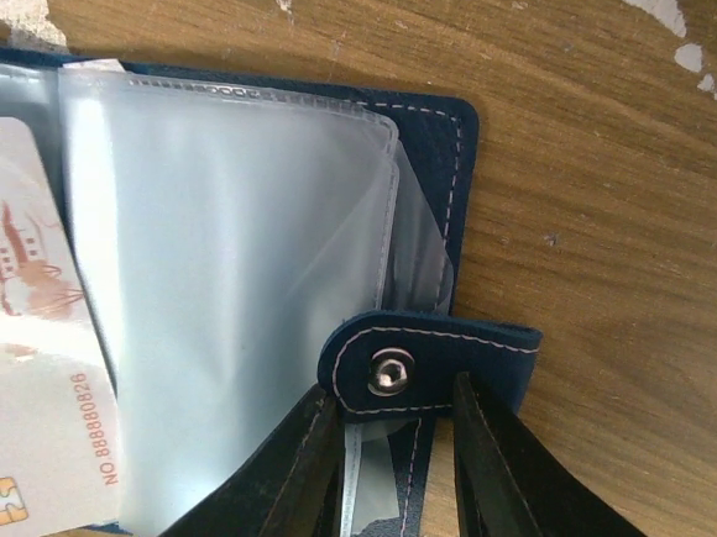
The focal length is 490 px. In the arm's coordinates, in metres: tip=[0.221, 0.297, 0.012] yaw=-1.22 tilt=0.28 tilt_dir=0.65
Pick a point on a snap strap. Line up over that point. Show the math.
Snap strap: at (427, 366)
Spot straight below the gripper: (400, 408)
Error right in the image: about 0.005 m
Error up in the image: about 0.013 m
Image right, in the arm's axes = (cos(yaw), sin(yaw)) = (cos(-1.22), sin(-1.22)) = (0.344, -0.939)
Image up, in the arm's axes = (-sin(yaw), cos(yaw)) = (0.939, 0.344)
Move = error right * image right + error up * image up = 0.005 * (0.344, -0.939) + 0.013 * (0.939, 0.344) = (0.014, 0.000) m
Goal = tip + move = (0.221, 0.297) + (0.014, 0.000) = (0.235, 0.297) m
Length of the move = sqrt(0.014^2 + 0.000^2) = 0.014 m
Lined up before the move (within 0.02 m)? 0.014 < 0.02, so yes
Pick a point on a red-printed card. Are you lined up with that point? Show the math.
Red-printed card: at (50, 366)
Spot straight below the gripper: (400, 408)
Error right in the image: about -0.066 m
Error up in the image: about 0.012 m
Image right, in the arm's axes = (cos(yaw), sin(yaw)) = (cos(-1.22), sin(-1.22)) = (0.344, -0.939)
Image up, in the arm's axes = (-sin(yaw), cos(yaw)) = (0.939, 0.344)
Move = error right * image right + error up * image up = -0.066 * (0.344, -0.939) + 0.012 * (0.939, 0.344) = (-0.011, 0.066) m
Goal = tip + move = (0.221, 0.297) + (-0.011, 0.066) = (0.210, 0.363) m
Length of the move = sqrt((-0.011)^2 + 0.066^2) = 0.067 m
Lined up (within 0.02 m)? 0.067 >= 0.02, so no
